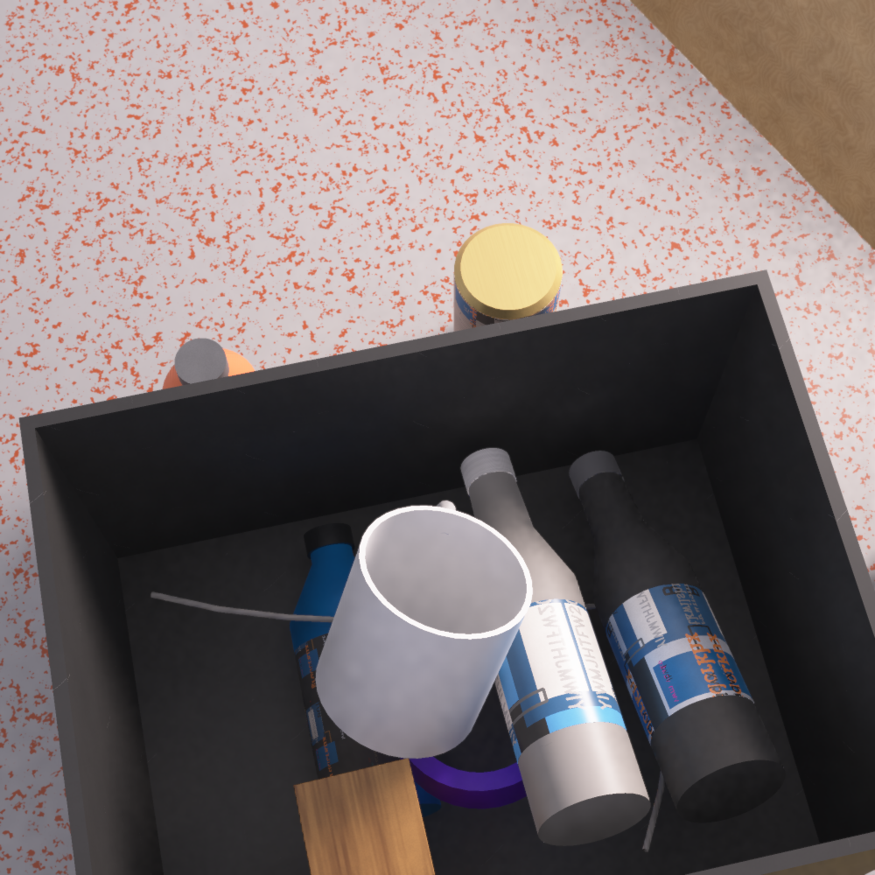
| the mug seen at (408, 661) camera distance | 77.5 centimeters |
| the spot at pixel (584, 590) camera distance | 99.2 centimeters |
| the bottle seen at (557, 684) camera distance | 81.4 centimeters |
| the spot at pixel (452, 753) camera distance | 95.3 centimeters |
